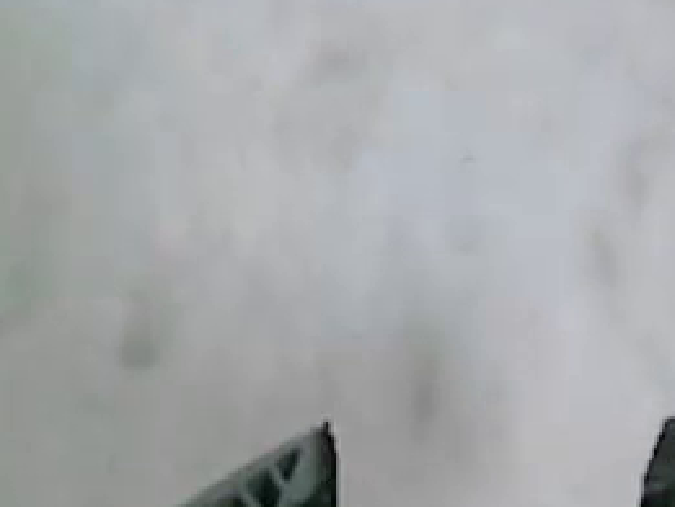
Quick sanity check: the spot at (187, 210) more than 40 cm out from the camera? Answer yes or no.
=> no
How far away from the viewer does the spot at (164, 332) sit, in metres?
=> approx. 0.156 m
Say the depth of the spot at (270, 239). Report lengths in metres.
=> approx. 0.154 m
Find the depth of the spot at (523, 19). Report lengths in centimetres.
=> approx. 14.9 cm
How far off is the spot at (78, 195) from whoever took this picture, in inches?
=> approx. 6.3 in
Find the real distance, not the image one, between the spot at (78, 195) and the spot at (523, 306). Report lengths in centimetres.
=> approx. 6.2 cm
